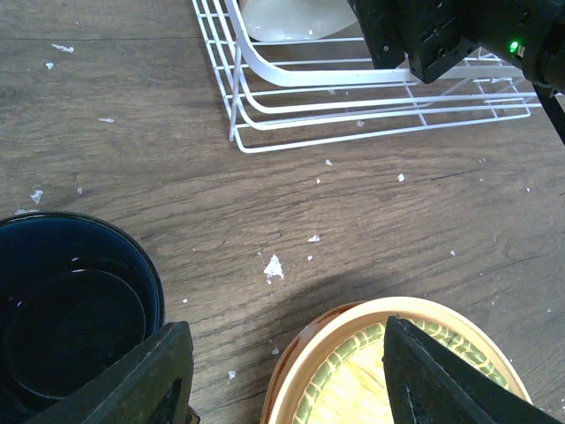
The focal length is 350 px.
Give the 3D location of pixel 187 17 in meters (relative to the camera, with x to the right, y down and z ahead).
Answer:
(-0.092, -0.184, 0.319)

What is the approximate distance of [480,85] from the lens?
0.434 m

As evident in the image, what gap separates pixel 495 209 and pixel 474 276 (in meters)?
0.089

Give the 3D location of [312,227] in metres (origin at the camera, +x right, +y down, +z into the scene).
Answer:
(0.022, 0.010, 0.283)

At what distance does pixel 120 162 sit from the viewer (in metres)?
0.250

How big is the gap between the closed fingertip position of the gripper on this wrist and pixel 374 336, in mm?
149

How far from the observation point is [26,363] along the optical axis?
185 millimetres

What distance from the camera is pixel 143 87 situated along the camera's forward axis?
277mm

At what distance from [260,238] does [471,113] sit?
313mm

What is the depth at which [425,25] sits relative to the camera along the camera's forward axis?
175mm

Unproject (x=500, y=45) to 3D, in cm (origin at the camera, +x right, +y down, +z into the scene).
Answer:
(10.2, -8.1, 16.3)

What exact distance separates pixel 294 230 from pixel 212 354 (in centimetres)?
10.9

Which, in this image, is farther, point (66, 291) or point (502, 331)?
point (502, 331)

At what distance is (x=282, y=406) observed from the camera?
0.636 feet

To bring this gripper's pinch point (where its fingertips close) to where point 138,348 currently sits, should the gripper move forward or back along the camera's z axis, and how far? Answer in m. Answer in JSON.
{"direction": "back", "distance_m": 0.021}

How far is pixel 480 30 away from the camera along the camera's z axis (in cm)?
16.9

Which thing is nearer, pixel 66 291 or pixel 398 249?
pixel 66 291

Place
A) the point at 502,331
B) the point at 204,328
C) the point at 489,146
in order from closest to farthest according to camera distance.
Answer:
the point at 204,328, the point at 502,331, the point at 489,146

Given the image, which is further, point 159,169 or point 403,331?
point 159,169

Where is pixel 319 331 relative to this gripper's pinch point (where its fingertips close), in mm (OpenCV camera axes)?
(20, 37, 118)

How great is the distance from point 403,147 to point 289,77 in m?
0.201

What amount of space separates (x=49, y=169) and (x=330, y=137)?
226 mm

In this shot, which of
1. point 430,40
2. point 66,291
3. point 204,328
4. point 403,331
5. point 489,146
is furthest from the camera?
point 489,146

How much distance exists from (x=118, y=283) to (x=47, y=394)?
0.066 metres

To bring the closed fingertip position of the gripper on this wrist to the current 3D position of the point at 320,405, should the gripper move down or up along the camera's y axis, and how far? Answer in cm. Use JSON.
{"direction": "down", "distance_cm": 7.8}

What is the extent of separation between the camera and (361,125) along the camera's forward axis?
0.342m

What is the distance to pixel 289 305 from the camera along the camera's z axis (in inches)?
9.97
